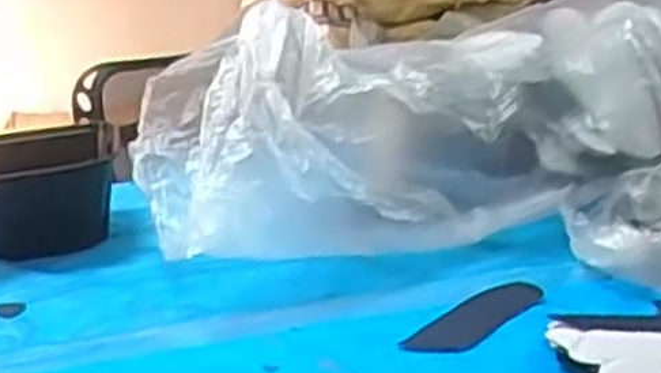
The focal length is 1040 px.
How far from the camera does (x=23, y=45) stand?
9.114ft

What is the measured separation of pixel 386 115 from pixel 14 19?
6.492ft

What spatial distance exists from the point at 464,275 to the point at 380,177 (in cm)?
23.6

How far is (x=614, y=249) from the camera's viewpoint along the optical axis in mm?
771

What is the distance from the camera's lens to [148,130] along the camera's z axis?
0.99m

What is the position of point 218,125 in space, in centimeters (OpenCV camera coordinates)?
(-8.9, -4.8, 83.5)

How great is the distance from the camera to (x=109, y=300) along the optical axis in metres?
0.88

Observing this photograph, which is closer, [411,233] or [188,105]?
[411,233]

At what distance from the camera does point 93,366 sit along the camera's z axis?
77.3cm

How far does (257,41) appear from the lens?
861 mm

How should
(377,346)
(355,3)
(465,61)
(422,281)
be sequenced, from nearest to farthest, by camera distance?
(377,346) < (422,281) < (465,61) < (355,3)

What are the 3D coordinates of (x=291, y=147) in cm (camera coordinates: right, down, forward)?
(-3.0, -3.0, 82.2)

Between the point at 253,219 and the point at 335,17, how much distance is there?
1636mm

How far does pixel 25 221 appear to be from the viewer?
3.115 ft

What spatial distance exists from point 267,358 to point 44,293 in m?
0.26

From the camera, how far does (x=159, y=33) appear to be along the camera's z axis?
8.854 ft

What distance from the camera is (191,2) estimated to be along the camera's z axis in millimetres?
2633

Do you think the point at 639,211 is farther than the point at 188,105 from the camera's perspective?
No

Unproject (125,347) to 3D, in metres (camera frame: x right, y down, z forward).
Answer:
(-0.156, 0.123, 0.795)

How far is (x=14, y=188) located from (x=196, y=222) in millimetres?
224

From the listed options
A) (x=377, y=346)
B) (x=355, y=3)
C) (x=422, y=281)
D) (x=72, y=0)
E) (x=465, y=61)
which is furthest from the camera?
(x=72, y=0)

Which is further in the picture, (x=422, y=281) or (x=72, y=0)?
(x=72, y=0)

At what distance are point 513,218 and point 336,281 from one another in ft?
0.53
